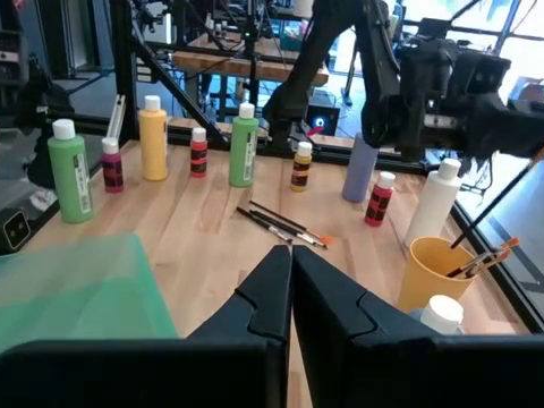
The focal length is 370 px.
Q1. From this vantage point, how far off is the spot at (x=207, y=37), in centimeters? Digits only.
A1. 211.7

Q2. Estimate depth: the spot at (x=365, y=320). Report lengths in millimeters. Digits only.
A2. 64

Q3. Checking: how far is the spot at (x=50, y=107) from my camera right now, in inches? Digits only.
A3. 34.7

